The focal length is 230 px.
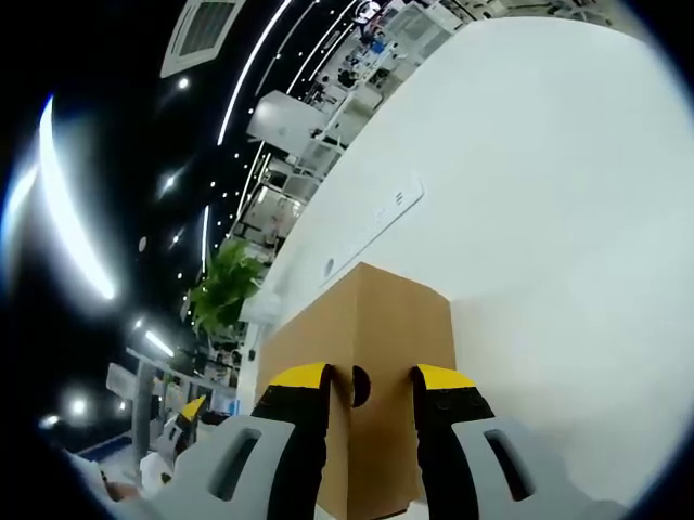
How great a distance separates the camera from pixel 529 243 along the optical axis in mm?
135

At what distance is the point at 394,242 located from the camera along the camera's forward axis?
11.55 inches

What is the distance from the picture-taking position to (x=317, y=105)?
465.2 cm

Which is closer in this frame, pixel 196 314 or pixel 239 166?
pixel 196 314

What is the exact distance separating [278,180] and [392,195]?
19.751 ft

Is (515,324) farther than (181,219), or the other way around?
(181,219)

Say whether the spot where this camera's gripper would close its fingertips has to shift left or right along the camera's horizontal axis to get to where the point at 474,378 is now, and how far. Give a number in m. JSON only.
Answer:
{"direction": "right", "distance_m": 0.068}

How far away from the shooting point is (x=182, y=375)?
59.24 inches

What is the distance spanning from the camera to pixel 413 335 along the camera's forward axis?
0.134 meters

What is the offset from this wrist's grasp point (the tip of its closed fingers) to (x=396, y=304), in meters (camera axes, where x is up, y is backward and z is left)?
(0.030, -0.011, -0.009)

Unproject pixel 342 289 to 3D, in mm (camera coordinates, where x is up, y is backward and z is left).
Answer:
(-17, -146, 13)

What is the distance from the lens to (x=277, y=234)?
20.156 feet

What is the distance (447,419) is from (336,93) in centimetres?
596.9

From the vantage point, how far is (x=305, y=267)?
24.95 inches

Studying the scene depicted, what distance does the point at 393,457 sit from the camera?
0.272 feet

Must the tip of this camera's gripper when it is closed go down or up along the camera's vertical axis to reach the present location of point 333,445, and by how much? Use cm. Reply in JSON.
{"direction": "down", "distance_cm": 3.5}

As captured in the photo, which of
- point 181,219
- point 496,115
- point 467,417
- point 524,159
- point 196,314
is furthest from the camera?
point 181,219

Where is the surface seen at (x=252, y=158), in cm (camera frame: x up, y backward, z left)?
(274.0, -498.9, 289.1)

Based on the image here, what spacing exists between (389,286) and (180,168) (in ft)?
15.122

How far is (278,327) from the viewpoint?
676 mm

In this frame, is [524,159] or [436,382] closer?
[436,382]

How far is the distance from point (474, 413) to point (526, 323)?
0.293 feet

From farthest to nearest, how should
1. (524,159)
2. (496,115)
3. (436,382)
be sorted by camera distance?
(496,115)
(524,159)
(436,382)

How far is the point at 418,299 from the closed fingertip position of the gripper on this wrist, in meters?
0.049

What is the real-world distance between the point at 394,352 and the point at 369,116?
3617 mm

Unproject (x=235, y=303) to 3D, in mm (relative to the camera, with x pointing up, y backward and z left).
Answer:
(-135, -676, 429)

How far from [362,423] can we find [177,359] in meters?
3.013
